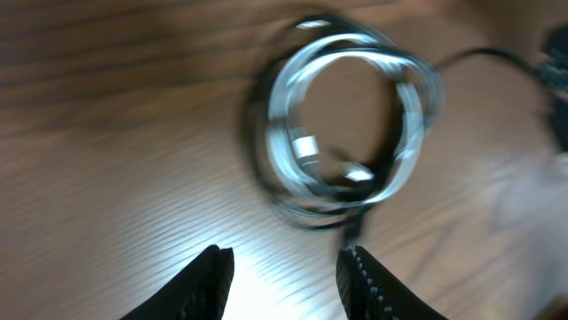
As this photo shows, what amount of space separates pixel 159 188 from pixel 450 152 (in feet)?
0.800

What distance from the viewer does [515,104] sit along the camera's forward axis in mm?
288

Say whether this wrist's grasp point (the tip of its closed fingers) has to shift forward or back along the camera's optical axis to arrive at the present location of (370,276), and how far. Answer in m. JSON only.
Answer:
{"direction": "back", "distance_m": 0.022}

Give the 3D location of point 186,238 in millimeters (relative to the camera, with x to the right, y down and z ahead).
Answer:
(-64, 50, 185)

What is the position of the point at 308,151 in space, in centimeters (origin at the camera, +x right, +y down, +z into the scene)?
(1.6, -0.6, 21.1)

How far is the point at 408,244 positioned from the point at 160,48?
24.4cm

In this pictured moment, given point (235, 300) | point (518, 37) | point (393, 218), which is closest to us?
point (235, 300)

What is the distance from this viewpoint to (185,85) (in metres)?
0.178

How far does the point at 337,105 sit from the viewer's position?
21.7cm

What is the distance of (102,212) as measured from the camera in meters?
0.167

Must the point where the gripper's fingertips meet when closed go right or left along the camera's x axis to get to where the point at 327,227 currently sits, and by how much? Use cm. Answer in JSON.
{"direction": "right", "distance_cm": 3.3}

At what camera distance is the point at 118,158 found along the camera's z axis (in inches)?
6.62

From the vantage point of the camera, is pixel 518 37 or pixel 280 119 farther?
pixel 518 37

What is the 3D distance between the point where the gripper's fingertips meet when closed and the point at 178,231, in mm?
111

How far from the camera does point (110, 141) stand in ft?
0.545

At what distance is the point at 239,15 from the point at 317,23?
57 mm

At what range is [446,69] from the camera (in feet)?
0.830

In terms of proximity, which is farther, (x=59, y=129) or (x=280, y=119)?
(x=280, y=119)

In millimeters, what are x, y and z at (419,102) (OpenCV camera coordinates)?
(113, -49, 244)

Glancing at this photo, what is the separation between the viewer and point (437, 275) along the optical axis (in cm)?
26.6

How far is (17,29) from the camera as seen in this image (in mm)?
148

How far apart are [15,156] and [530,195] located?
0.437 metres

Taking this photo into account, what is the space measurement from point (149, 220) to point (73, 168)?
51 mm

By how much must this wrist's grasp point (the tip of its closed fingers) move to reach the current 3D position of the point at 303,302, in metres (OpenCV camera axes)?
(0.015, 0.074, 0.123)

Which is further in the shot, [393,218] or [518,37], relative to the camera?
[518,37]

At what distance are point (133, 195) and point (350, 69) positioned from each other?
173 mm

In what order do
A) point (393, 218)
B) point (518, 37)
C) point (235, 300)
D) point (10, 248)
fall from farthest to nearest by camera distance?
point (518, 37)
point (393, 218)
point (235, 300)
point (10, 248)
